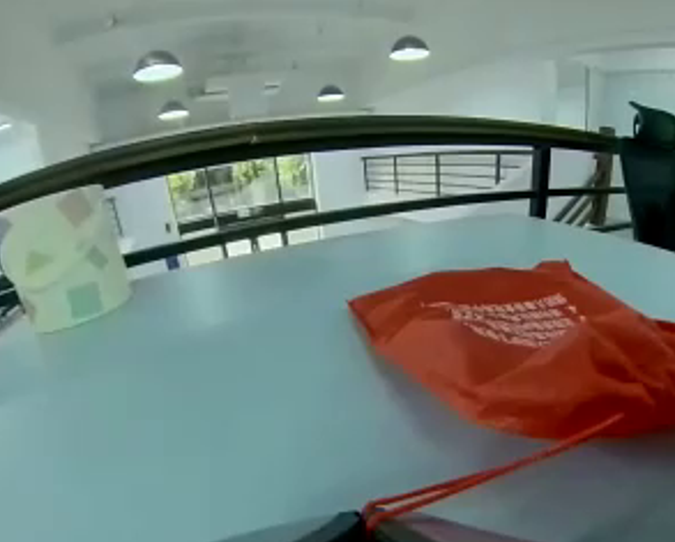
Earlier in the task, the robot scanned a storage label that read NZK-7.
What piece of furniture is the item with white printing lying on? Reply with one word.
Table
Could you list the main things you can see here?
Bag, patterned container, dark object, table, railing, lamps
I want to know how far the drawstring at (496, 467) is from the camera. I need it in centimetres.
15 cm
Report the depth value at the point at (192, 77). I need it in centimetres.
528 cm
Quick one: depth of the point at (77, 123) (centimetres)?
469 cm
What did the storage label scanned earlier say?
NZK-7
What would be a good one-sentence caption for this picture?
A red drawstring bag lies on a pale tabletop beside a black railing in a bright indoor space.
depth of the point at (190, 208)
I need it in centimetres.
610 cm
